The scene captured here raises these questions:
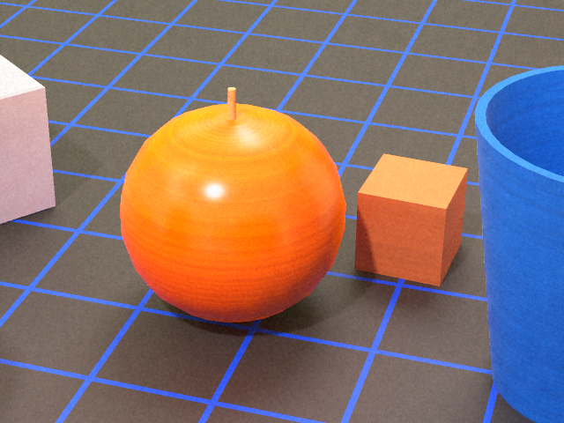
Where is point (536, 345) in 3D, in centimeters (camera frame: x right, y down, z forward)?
(7.2, 3.8, 36.5)

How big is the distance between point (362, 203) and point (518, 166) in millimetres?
109

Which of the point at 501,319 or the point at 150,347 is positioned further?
the point at 150,347

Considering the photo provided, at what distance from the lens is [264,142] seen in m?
0.40

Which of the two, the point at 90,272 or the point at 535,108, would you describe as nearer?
the point at 535,108

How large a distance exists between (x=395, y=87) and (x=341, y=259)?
150mm

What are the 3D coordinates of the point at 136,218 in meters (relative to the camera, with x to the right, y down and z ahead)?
(-0.045, 0.002, 0.400)

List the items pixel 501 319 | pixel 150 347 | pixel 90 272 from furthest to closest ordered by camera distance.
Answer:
pixel 90 272, pixel 150 347, pixel 501 319

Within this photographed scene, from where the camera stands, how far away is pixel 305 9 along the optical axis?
67.1 centimetres

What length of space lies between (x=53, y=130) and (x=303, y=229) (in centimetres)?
18.9

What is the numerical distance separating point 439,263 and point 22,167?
0.511 ft

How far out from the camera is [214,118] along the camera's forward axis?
1.326 ft

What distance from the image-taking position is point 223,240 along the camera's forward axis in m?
0.39

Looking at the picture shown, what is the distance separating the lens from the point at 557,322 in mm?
355

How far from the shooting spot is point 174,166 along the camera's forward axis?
1.287 feet

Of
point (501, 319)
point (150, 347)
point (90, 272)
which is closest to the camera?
point (501, 319)

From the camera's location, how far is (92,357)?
408 millimetres

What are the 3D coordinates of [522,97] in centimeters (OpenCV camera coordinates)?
(7.2, -3.4, 38.6)

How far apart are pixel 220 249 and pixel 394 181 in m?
0.09

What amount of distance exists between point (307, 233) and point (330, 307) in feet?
0.16

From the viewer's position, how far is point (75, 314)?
1.407 ft

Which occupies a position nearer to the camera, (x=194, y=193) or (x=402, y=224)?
(x=194, y=193)

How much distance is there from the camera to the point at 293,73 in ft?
1.97
